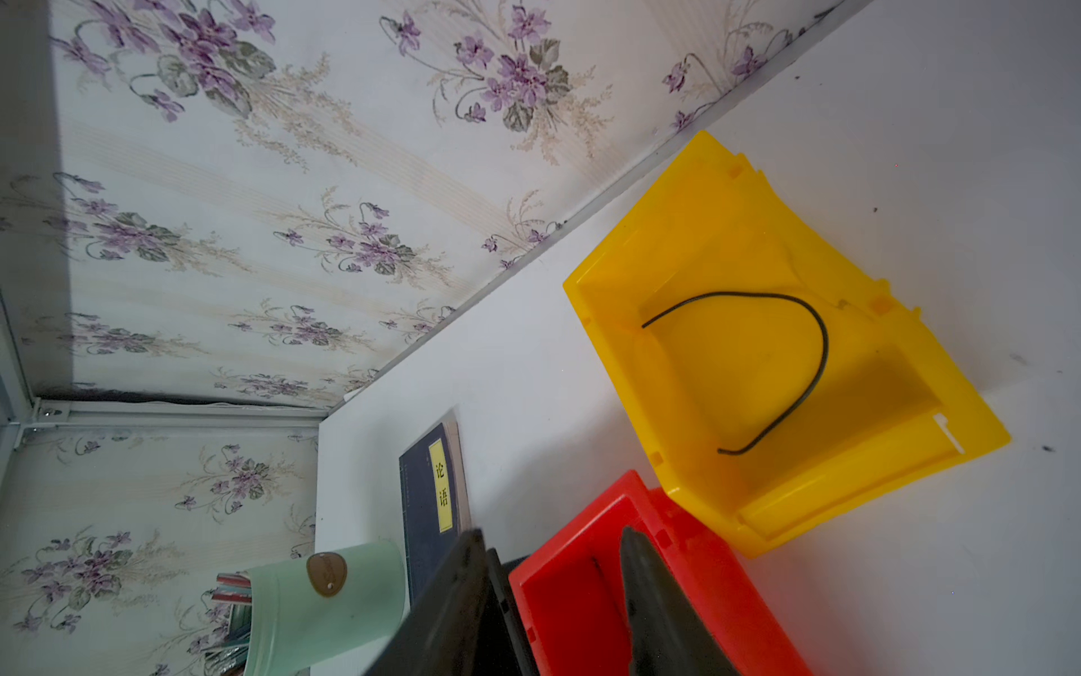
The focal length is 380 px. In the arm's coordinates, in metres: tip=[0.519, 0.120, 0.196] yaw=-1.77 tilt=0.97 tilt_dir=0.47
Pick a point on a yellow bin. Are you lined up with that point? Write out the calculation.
Yellow bin: at (614, 363)
Where the gripper would land if lowered straight down: (758, 485)
Offset right in the image: about -0.049 m
Offset up in the image: about 0.066 m
Image right, in the arm's axes = (cos(yaw), sin(yaw)) = (cos(-1.77), sin(-1.77)) = (-0.198, -0.980)
Image up, in the arm's axes = (-sin(yaw), cos(yaw)) = (0.980, -0.198)
Move = offset right * image right + offset up * image up = -0.049 * (-0.198, -0.980) + 0.066 * (0.980, -0.198) = (0.074, 0.035) m
Goal = tip + move = (0.519, 0.120) + (0.074, 0.035) = (0.593, 0.155) m
Length of the move = sqrt(0.074^2 + 0.035^2) = 0.082 m
Lined up (within 0.02 m)? 0.082 >= 0.02, so no
